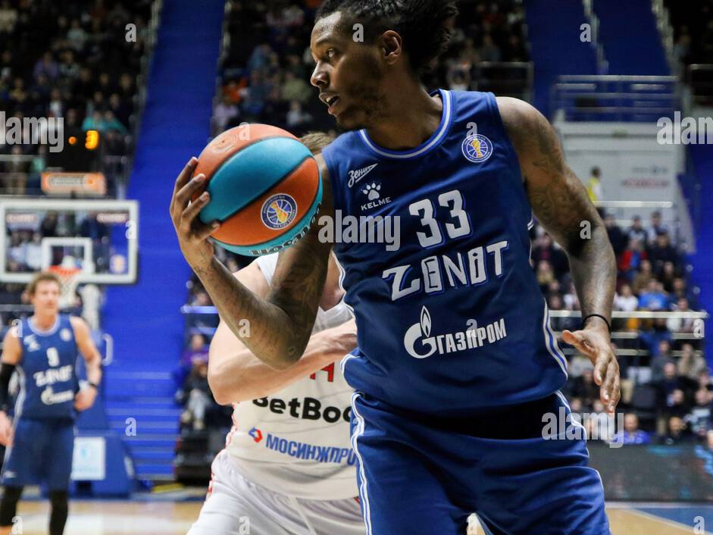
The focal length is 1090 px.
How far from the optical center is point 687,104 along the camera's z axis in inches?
588

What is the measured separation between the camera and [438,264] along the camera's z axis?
8.28 ft

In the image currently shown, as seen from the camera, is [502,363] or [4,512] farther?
[4,512]

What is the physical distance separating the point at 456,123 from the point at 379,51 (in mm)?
256

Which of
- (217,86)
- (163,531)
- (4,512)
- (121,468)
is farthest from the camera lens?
(217,86)

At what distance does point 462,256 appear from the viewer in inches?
99.6

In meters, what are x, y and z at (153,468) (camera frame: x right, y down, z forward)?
(-2.09, 2.07, 11.23)

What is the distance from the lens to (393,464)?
8.23 feet

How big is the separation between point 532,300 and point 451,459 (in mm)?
421

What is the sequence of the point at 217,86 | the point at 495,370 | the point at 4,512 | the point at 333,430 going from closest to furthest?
the point at 495,370, the point at 333,430, the point at 4,512, the point at 217,86

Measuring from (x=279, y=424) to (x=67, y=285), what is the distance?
8238mm

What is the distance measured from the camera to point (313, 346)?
2878mm

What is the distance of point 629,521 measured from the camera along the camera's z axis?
346 inches

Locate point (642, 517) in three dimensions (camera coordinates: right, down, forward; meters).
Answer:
(2.38, 2.07, 9.08)

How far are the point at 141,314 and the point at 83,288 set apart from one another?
3.83 ft

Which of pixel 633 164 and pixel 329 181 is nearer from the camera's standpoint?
pixel 329 181

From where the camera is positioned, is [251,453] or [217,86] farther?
[217,86]

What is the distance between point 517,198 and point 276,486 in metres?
1.12

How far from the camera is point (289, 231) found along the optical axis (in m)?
2.58

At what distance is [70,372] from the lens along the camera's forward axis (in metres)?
7.04

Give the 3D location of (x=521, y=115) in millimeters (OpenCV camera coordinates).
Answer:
(406, -374, 2686)

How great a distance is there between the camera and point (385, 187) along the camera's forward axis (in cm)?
262

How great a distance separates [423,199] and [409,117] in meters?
0.23
